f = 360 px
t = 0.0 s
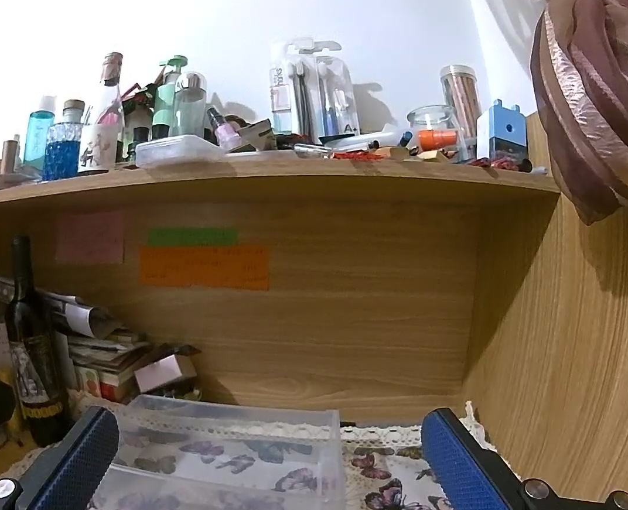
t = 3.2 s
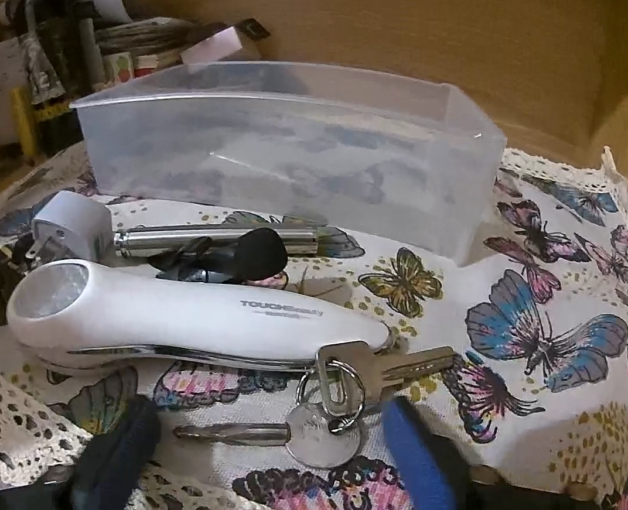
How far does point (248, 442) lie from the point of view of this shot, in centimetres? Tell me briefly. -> Approximately 10.4 centimeters.
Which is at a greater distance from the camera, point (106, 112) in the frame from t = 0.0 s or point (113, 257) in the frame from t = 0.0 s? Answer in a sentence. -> That's point (113, 257) in the frame from t = 0.0 s.
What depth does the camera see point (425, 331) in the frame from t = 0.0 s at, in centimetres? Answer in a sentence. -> It's about 51.7 centimeters away.
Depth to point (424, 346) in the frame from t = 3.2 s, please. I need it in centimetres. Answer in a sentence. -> I'd estimate 14.4 centimeters.
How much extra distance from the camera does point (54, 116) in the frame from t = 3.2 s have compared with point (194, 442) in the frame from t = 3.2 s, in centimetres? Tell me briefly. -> Around 19.3 centimeters, I think.
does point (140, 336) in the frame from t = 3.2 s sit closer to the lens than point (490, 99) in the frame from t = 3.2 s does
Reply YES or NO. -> YES
